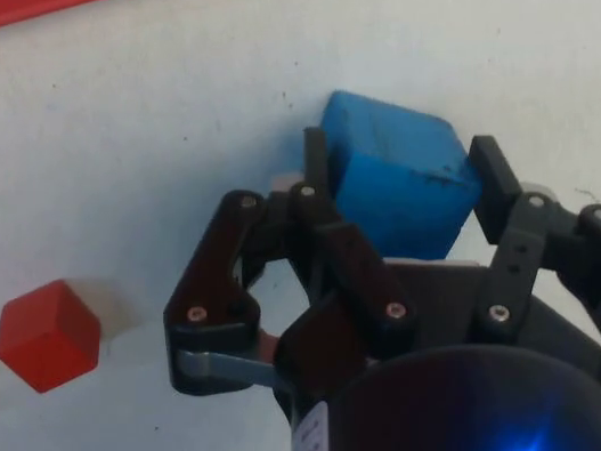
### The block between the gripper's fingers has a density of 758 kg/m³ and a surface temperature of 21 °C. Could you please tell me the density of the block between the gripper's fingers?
The block's density is 758 kg/m³.

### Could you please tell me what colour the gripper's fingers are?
Mostly black

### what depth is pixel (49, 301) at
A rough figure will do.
roughly 281 mm

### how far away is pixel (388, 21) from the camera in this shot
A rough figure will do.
roughly 250 mm

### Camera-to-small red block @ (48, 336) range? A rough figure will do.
roughly 269 mm

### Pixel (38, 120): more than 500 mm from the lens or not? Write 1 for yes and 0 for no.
0

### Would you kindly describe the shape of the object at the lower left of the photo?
It is shaped like a cube.

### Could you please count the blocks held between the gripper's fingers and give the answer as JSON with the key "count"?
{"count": 1}

